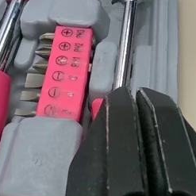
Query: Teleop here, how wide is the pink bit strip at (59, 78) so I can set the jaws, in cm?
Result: 1.6
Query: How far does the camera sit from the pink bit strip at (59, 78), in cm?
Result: 11.5
